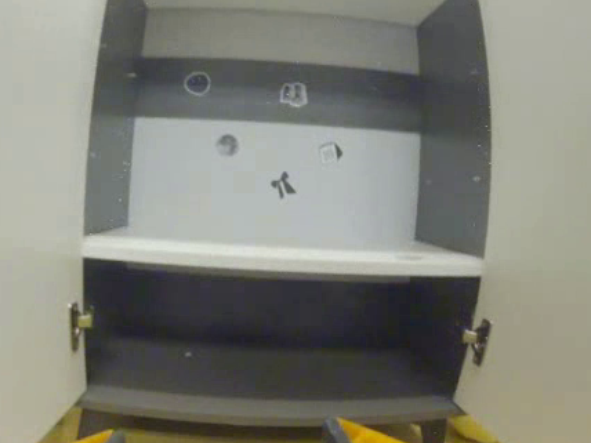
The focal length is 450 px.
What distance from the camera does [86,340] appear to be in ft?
1.56

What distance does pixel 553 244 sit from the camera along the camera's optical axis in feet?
1.26

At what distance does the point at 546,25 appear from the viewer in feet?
1.23

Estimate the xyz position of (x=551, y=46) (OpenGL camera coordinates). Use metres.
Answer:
(0.279, 0.199, -0.373)

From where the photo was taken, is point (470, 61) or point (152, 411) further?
point (470, 61)

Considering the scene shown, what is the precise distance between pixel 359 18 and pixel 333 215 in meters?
0.42

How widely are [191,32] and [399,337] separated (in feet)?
2.38

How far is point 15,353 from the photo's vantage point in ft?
0.97

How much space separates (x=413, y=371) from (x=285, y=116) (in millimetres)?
523

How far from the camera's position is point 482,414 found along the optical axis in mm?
443

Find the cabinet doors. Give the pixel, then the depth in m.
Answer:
(20, 164), 0.299 m

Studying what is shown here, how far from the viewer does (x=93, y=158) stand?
0.51 m

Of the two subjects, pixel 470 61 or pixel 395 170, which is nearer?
pixel 470 61

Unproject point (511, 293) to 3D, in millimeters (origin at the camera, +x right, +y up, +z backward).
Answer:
(244, -89, -446)

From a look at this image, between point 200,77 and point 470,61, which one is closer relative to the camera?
point 470,61

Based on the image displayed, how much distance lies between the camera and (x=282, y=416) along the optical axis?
0.47 meters

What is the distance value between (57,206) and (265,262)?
0.22 metres

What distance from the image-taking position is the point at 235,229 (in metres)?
0.77
